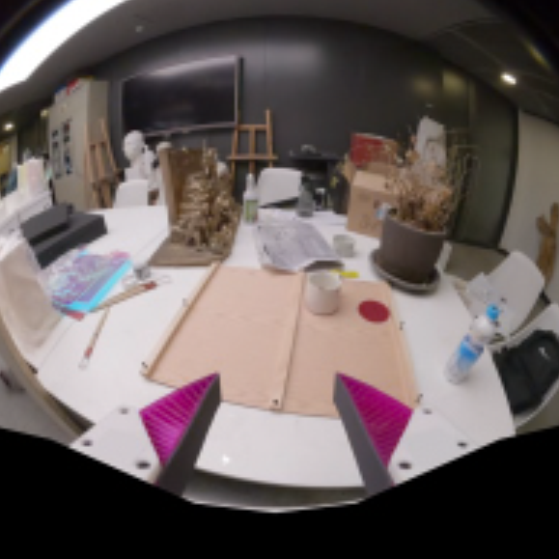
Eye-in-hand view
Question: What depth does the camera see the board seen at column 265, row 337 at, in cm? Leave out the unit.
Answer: 57.1

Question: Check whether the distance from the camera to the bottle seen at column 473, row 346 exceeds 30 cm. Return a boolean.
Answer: True

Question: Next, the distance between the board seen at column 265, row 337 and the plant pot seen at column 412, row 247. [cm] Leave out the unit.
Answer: 49.6

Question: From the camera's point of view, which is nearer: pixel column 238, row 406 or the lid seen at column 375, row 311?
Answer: pixel column 238, row 406

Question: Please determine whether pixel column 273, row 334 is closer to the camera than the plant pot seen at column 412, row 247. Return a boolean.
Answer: True

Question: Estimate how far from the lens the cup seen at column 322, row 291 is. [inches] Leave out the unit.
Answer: 23.6

